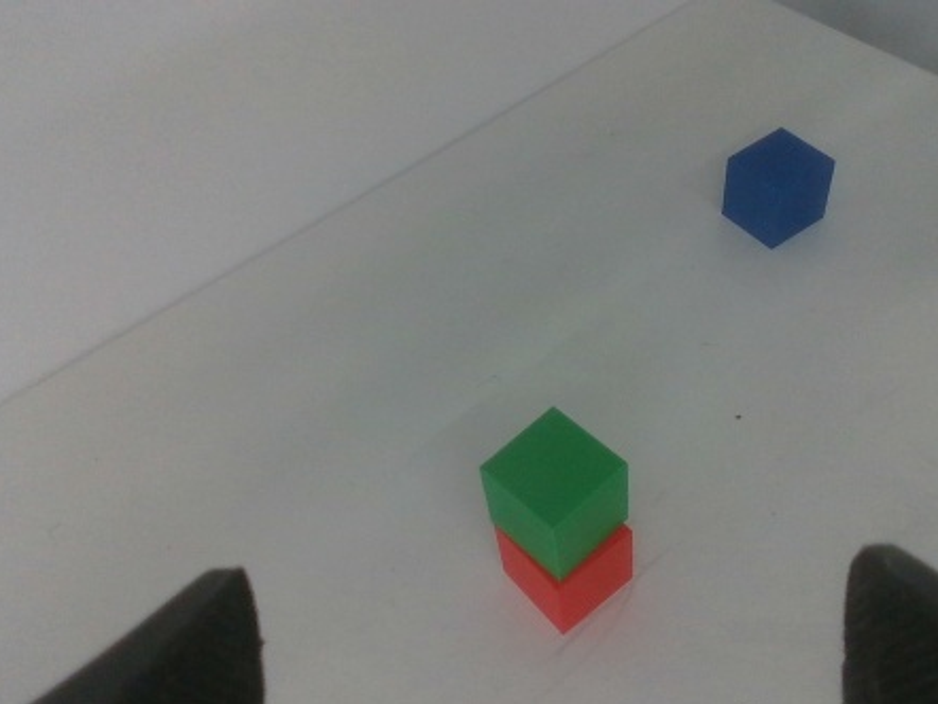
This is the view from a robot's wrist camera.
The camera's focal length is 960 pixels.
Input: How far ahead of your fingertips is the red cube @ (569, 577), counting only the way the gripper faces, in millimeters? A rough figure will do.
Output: 317 mm
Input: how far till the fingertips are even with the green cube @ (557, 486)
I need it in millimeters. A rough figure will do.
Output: 302 mm
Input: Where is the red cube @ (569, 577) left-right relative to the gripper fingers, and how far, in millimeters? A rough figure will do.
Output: right 17 mm
